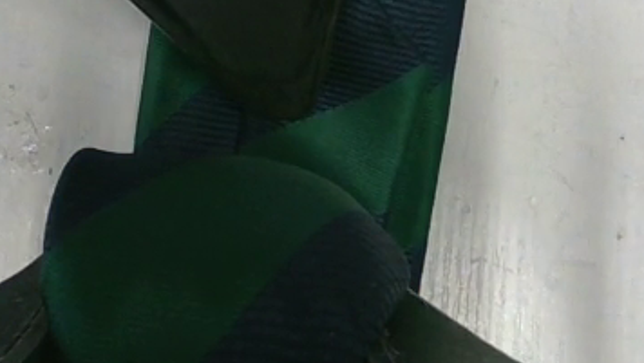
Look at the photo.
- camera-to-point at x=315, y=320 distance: 91 millimeters
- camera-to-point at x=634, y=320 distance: 167 millimeters
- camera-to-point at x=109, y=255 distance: 99 millimeters
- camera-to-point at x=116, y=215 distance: 105 millimeters
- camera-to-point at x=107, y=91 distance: 155 millimeters
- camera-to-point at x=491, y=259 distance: 164 millimeters
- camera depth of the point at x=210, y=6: 125 millimeters
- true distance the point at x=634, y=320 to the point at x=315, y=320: 100 millimeters
